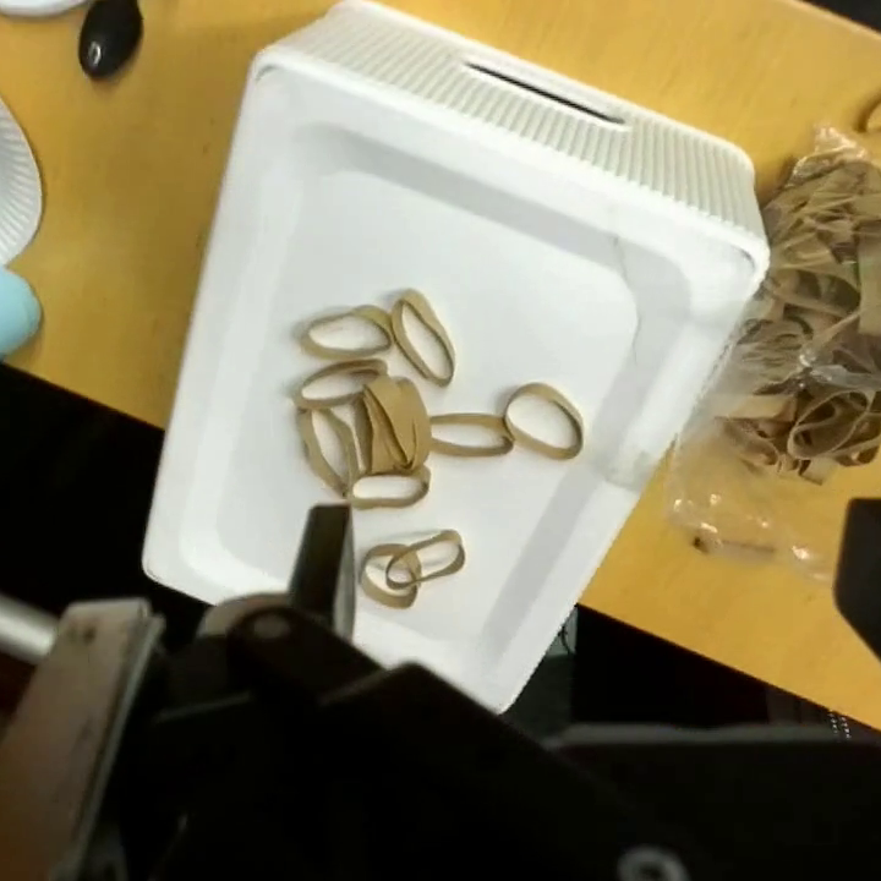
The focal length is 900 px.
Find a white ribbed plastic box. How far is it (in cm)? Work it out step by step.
Position in the image: (502, 246)
Edges: (203, 268), (666, 447)
Apparent size = √((666 - 203)² + (447 - 268)²) = 496 px
Physical size ≈ 26.4 cm
Depth = focal length × physical size / apparent size = 900 × 26.4 / 496 = 47.9 cm
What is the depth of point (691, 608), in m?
0.731
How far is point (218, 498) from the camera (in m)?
0.554
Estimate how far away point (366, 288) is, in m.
0.472
